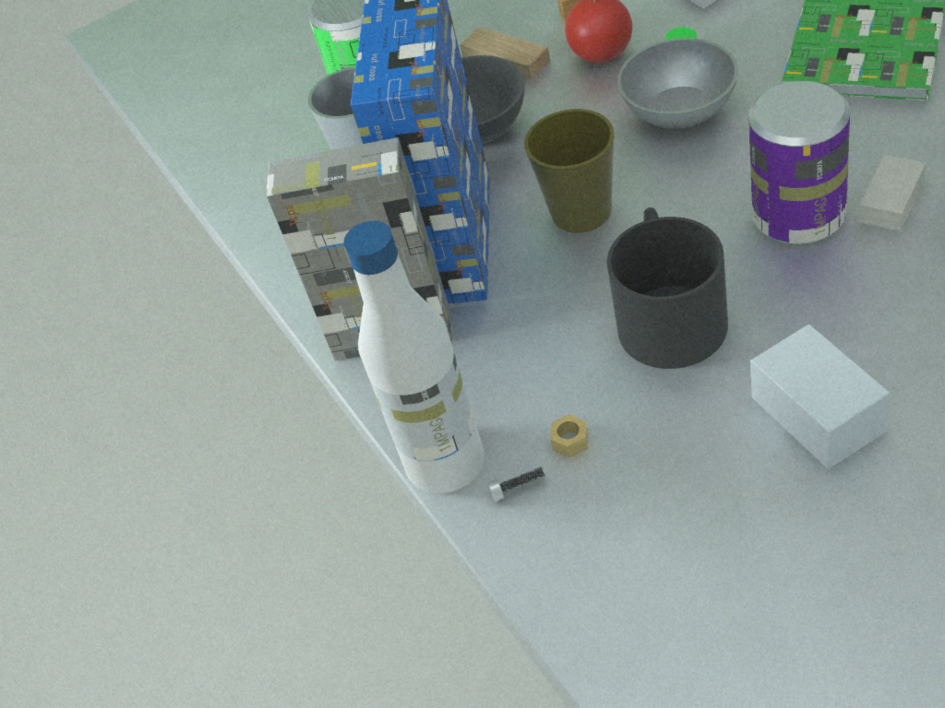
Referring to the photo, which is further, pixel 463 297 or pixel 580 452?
pixel 463 297

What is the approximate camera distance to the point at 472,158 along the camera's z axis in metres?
1.06

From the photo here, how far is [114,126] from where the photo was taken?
2694 mm

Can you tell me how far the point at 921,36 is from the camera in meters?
1.15

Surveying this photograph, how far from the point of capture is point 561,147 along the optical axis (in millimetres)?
1090

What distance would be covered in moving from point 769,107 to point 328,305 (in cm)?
36.7

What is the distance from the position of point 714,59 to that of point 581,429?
1.354 feet

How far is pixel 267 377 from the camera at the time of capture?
84.61 inches

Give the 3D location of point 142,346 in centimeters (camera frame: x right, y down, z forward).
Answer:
(-57.1, -1.4, 225.3)

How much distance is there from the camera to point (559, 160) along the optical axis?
1.10 meters

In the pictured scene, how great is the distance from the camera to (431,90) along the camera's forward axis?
0.91m

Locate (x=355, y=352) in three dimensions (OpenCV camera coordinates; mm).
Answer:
(-93, -1, 1042)

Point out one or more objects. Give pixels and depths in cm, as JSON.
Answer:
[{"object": "cup", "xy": [580, 184], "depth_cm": 104.1}, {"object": "bolt", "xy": [513, 483], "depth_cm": 92.4}]

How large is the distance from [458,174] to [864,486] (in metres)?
0.37

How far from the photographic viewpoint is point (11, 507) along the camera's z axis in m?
2.07

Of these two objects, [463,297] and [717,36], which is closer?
[463,297]

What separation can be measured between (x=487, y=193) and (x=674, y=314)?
263 millimetres
